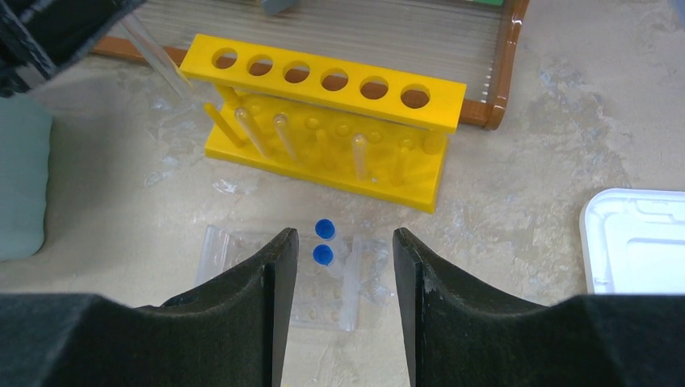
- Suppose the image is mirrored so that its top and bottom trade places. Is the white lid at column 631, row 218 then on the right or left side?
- Right
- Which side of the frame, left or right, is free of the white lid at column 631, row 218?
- Left
